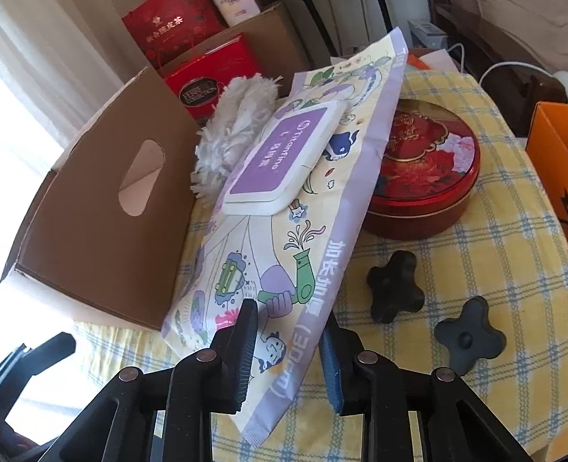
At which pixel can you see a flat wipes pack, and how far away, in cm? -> x=287, y=229, 13.2 cm
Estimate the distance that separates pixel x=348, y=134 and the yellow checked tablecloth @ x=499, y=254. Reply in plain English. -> Somewhere around 13.0 cm.
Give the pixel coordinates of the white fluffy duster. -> x=241, y=118
